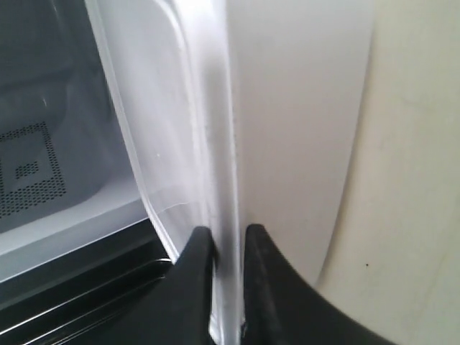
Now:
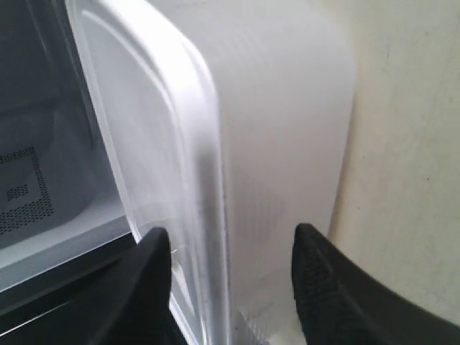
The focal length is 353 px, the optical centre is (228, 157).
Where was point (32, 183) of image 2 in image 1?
[43, 160]
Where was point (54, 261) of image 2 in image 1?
[67, 246]
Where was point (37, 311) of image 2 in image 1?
[47, 303]
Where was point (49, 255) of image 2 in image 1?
[61, 239]
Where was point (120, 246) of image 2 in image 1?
[141, 231]
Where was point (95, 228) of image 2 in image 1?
[113, 210]
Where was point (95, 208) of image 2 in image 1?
[113, 187]
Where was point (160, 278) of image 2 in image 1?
on the gripper
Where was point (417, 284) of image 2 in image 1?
out of view
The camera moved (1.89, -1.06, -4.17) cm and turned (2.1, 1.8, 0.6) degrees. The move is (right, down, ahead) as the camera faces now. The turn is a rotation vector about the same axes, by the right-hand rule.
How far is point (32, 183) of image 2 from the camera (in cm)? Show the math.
Same point in image 1: (43, 160)
Lens distortion: small
Corrected for the turn = (43, 160) rotated by (-2.1, -1.8, -0.6) degrees = (29, 175)
Disparity in y = 175 - 183 = -8 px, too small to triangulate
Depth by eye ≈ 40.3 cm
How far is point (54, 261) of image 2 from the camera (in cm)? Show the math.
Same point in image 1: (67, 246)
Lens distortion: small
Corrected for the turn = (67, 246) rotated by (-2.1, -1.8, -0.6) degrees = (53, 263)
Disparity in y = 263 - 261 = 2 px, too small to triangulate
Depth by eye ≈ 29.1 cm
